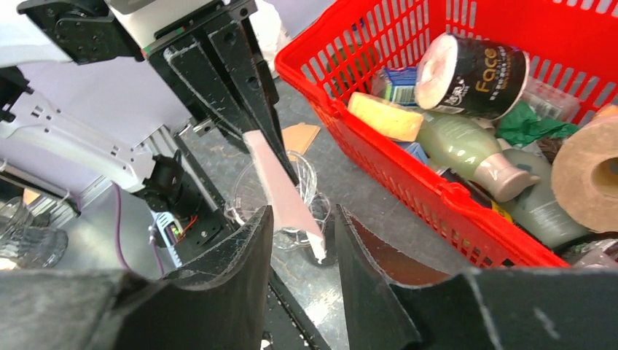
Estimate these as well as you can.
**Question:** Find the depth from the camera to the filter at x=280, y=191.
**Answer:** 22.1 cm

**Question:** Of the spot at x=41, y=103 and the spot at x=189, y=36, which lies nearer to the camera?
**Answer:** the spot at x=189, y=36

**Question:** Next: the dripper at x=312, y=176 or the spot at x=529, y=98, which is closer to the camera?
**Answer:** the dripper at x=312, y=176

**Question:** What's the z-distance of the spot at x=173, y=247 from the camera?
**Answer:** 62.6 cm

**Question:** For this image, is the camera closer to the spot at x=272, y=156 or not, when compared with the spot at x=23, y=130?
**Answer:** yes

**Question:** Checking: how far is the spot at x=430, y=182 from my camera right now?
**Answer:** 26.9 cm

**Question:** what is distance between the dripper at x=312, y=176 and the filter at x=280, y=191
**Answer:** 13.5 cm

